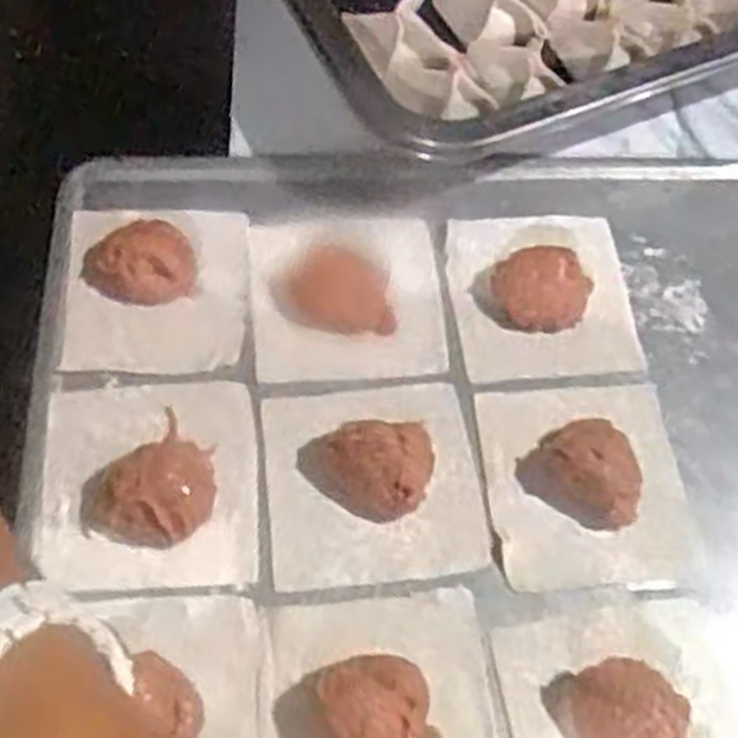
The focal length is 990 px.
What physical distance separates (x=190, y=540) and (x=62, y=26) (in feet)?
0.73

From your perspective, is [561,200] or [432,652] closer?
[432,652]

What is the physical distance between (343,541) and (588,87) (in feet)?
0.72

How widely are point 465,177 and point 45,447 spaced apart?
0.22m

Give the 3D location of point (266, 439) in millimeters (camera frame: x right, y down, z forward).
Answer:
(-40, 26, 390)

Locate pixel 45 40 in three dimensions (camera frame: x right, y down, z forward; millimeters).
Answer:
(-138, -141, 416)

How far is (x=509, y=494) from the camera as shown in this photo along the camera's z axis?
1.267 ft

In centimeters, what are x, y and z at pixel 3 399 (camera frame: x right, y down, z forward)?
(-16.4, 1.3, 44.9)

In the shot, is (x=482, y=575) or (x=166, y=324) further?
(x=166, y=324)

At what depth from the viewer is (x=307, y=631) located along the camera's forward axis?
35.9cm

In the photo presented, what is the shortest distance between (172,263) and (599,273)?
7.24 inches

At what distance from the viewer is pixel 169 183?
0.44m

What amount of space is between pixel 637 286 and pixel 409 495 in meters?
0.15

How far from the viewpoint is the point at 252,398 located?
0.40 m

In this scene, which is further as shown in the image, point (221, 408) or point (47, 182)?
point (47, 182)

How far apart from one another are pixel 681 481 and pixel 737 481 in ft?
0.07

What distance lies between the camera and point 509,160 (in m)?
0.46

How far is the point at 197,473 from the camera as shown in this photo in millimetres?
368

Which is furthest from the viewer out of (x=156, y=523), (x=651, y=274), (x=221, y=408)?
(x=651, y=274)

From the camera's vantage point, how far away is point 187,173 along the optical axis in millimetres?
441

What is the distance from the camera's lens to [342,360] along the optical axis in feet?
1.34

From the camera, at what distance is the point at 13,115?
431 mm

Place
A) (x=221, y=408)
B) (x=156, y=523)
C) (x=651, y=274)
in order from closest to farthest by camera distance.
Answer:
(x=156, y=523)
(x=221, y=408)
(x=651, y=274)
